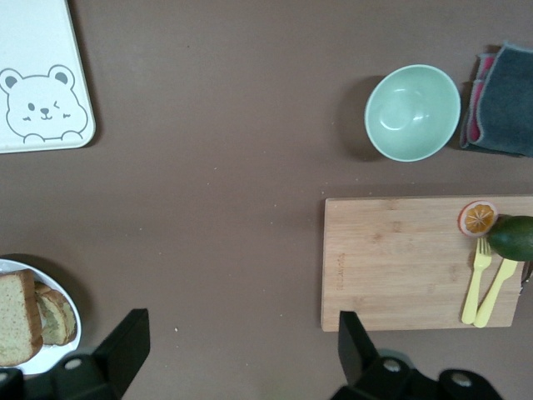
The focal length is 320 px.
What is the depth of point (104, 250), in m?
0.526
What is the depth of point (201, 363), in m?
0.595
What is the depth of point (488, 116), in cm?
43.7
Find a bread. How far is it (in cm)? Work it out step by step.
Location: (21, 341)
Edges: (21, 270), (21, 362)
Apparent size = 362 - 270 = 92 px
Real size ≈ 14.1 cm
Depth = focal length * real size / apparent size = 320 * 14.1 / 92 = 49.0 cm
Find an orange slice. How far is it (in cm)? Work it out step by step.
Location: (478, 217)
Edges: (466, 234), (488, 201)
Apparent size = sqrt((488 - 466)^2 + (234 - 201)^2) = 40 px
Real size ≈ 5.8 cm
Depth = focal length * real size / apparent size = 320 * 5.8 / 40 = 46.4 cm
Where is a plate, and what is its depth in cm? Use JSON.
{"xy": [51, 353], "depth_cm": 55.6}
